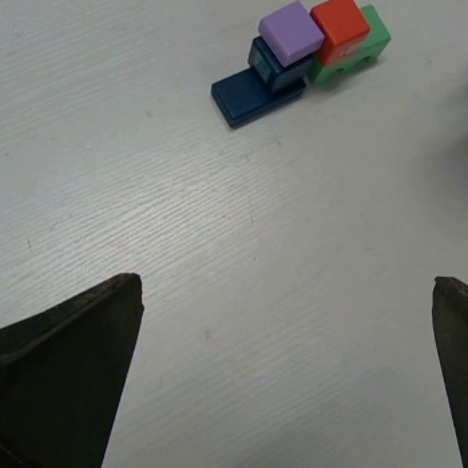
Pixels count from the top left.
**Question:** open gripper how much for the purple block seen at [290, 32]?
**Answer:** Just about 0.032 meters.

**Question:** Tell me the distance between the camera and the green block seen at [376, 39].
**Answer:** That's 0.369 meters.

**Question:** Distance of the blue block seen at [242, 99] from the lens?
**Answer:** Somewhere near 0.353 meters.

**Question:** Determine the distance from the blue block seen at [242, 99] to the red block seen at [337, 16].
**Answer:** I get 0.081 meters.

